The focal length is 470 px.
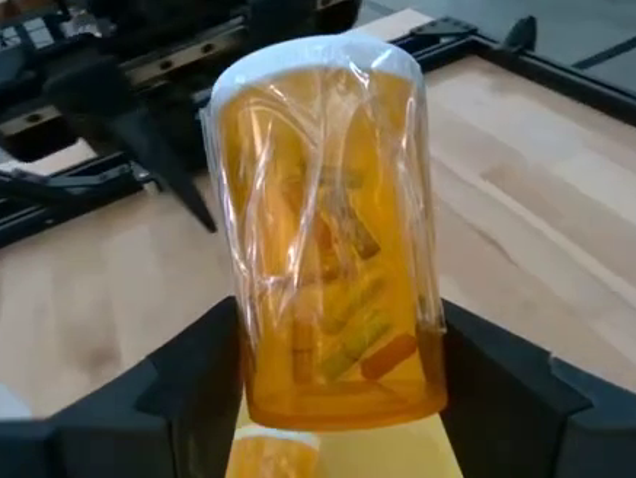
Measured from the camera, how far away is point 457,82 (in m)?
0.54

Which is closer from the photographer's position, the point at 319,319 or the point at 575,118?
the point at 319,319

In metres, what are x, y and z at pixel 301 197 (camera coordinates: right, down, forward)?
(-0.003, -0.008, 0.087)

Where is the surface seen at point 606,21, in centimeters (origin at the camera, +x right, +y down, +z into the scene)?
(139.9, -105.8, 231.0)

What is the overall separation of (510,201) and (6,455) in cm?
40.4

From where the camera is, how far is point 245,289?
90 mm

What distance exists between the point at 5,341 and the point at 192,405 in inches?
15.36

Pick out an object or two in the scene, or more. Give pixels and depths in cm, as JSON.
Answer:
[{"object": "white cap", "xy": [307, 57], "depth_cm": 8.9}]

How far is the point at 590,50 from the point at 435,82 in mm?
2034

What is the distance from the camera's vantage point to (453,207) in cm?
39.7

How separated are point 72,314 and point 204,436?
0.36 meters

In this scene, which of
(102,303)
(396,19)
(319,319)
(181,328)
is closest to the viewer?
(319,319)

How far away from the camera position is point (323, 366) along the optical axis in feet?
0.28

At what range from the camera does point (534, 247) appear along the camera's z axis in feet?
1.16

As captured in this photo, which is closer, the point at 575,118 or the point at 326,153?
the point at 326,153

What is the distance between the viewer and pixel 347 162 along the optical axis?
0.286 feet

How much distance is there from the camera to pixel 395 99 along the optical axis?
91mm

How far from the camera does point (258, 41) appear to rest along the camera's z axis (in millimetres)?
214
